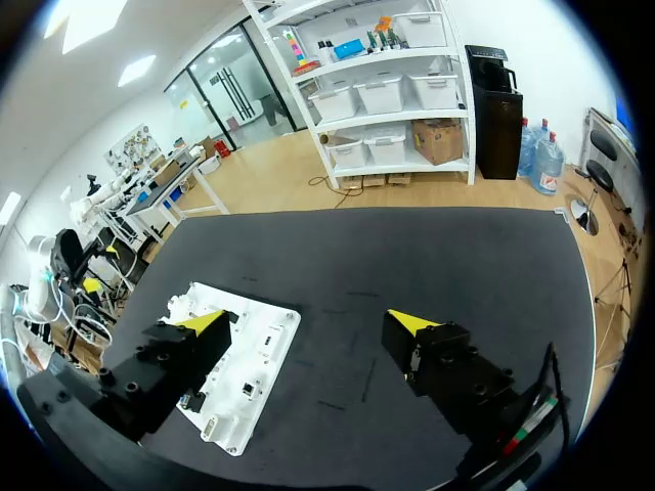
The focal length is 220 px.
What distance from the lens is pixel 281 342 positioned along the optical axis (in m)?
0.27

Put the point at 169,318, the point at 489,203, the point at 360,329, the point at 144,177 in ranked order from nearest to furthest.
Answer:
the point at 360,329, the point at 169,318, the point at 489,203, the point at 144,177

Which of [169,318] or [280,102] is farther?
[280,102]

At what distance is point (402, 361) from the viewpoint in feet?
0.27

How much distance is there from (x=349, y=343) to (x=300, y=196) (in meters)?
1.66

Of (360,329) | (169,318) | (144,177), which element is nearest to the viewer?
(360,329)

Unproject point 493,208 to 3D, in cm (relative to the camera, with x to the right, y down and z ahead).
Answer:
(31.3, -5.5, 28.4)

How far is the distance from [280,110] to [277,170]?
127.5 cm

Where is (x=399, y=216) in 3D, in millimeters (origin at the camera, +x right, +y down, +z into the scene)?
(147, -41, 361)

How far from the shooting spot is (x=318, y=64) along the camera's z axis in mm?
1071

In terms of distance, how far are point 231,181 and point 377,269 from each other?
2822mm

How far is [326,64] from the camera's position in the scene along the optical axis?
103.5cm

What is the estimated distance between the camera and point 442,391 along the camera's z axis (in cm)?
4.9

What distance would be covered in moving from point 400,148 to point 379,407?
57.75 inches

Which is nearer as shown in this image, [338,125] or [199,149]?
[338,125]

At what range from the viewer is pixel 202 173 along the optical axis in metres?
3.37

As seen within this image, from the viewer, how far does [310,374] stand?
0.788 ft

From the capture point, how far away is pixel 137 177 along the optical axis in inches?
87.68

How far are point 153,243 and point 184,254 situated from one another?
2673 mm

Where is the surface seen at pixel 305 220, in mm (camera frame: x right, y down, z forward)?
(-22, -40, 450)

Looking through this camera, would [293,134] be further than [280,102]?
Yes

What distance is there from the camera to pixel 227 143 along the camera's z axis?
3.55 meters

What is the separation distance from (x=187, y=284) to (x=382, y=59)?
1376mm
